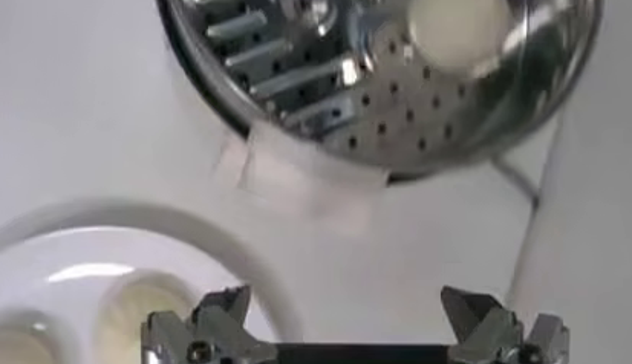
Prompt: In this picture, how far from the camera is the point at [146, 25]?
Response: 473 millimetres

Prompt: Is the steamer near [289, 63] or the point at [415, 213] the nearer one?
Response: the steamer near [289, 63]

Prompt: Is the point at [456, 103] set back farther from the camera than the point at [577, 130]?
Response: no

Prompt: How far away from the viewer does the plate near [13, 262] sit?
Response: 397 millimetres

